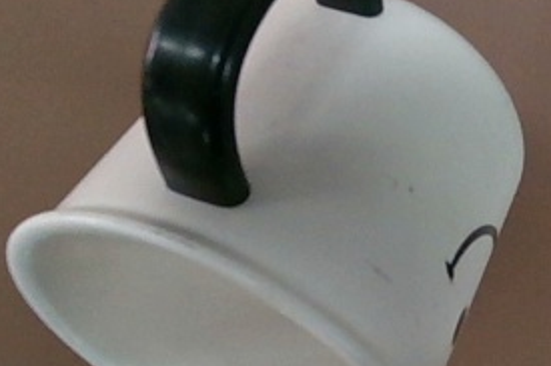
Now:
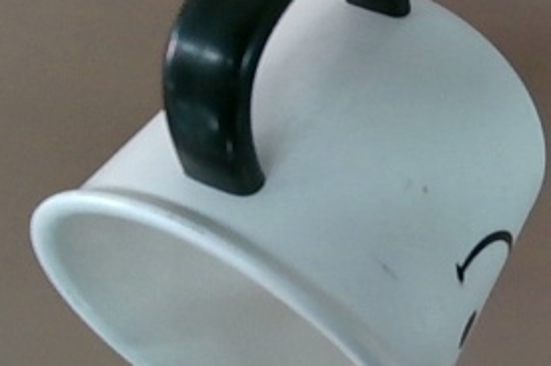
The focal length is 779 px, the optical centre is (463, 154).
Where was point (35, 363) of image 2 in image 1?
out of view
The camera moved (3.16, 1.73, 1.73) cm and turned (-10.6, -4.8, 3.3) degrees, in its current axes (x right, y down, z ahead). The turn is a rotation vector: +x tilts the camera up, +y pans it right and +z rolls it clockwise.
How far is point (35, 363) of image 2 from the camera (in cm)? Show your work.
Match in image 1: out of view, so can't triangulate
Depth: about 63.7 cm
